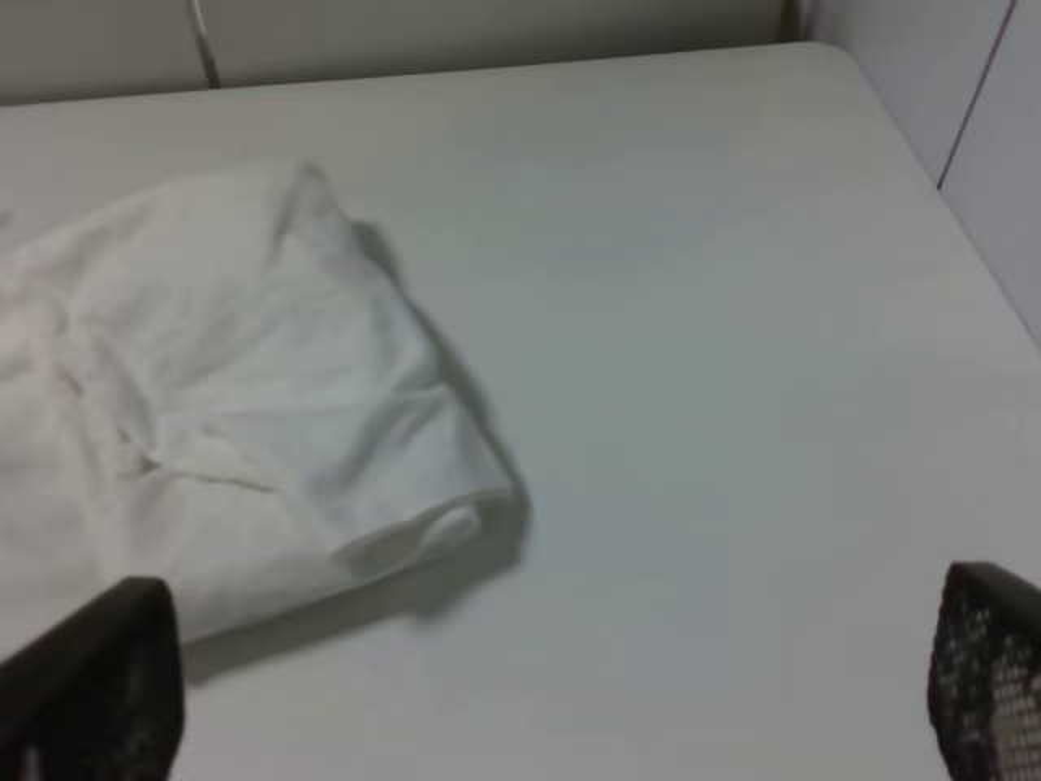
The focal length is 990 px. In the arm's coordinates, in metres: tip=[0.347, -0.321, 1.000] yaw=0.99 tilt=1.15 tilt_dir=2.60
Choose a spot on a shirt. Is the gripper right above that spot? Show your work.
Shirt: at (213, 441)
Going straight down, the gripper lands: below the picture
Error right in the picture: about -0.151 m
Error up in the picture: about 0.231 m
Picture right, in the arm's axes = (cos(yaw), sin(yaw)) = (cos(0.99), sin(0.99)) = (0.549, 0.836)
Picture up, in the arm's axes = (-sin(yaw), cos(yaw)) = (-0.836, 0.549)
Move = error right * picture right + error up * picture up = -0.151 * (0.549, 0.836) + 0.231 * (-0.836, 0.549) = (-0.276, 0.001) m
New position = tip + move = (0.347, -0.321) + (-0.276, 0.001) = (0.071, -0.320) m
Length of the move = sqrt((-0.276)^2 + 0.001^2) = 0.276 m
Lined up (within 0.02 m)? 0.276 >= 0.02, so no
